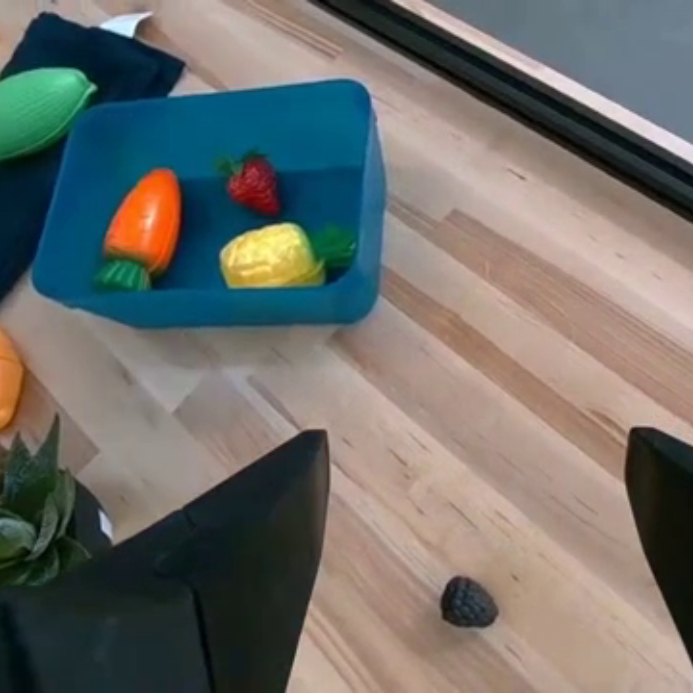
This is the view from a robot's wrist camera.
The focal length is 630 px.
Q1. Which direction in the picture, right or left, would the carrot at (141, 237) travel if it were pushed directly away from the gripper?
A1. left

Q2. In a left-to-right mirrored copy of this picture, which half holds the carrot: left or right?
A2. right

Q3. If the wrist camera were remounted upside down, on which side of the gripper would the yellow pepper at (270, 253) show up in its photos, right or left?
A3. right

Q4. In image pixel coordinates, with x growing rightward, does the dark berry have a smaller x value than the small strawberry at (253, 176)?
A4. no

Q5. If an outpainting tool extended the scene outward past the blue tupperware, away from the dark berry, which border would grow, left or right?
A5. left

